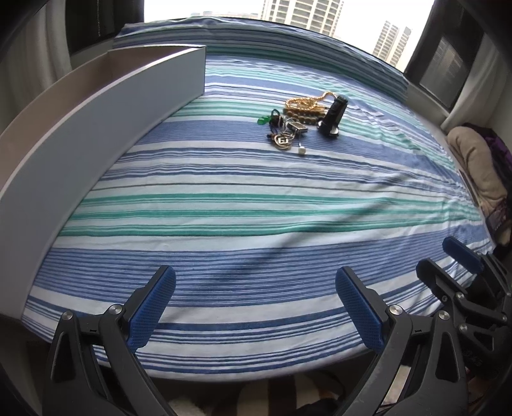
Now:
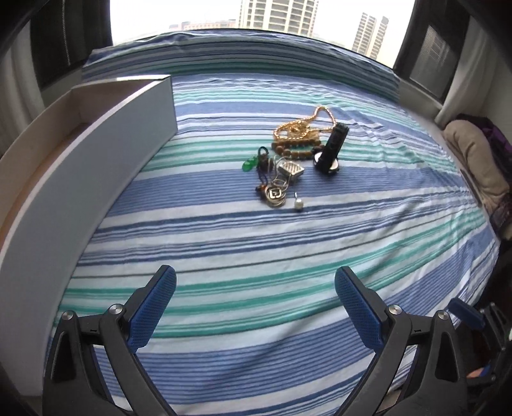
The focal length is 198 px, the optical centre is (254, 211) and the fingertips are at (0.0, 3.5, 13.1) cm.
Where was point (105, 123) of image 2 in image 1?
[141, 73]
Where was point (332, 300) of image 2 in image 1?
[326, 223]
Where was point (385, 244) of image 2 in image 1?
[376, 196]
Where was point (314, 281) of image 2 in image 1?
[311, 206]
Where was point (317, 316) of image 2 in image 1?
[313, 234]
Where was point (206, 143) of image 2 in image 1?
[228, 103]
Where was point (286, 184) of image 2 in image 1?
[292, 135]
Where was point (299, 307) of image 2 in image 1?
[297, 222]
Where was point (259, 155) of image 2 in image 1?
[271, 115]
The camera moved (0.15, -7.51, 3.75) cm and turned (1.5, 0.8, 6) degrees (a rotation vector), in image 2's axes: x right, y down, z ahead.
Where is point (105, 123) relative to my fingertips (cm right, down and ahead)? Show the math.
Match in image 1: (141, 73)
Lens distortion: too large to triangulate
Depth by eye ≈ 14.3 cm
Right of the camera ≈ -15.1 cm
Down from the camera ≈ -9.0 cm
From the fingertips = (right, down, depth) - fingertips = (-15.1, -9.0, 14.3) - (0.0, 3.5, 13.1) = (-15.1, -12.5, 1.2) cm
Would the fingertips close on that exact spot? no
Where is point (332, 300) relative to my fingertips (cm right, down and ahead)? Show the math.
Match in image 1: (326, 223)
Lens distortion: too large to triangulate
Depth by eye ≈ 16.7 cm
Right of the camera ≈ 7.6 cm
Down from the camera ≈ 8.6 cm
From the fingertips = (right, down, depth) - fingertips = (7.6, 8.6, 16.7) - (0.0, 3.5, 13.1) = (7.6, 5.1, 3.6) cm
Would the fingertips close on that exact spot? no
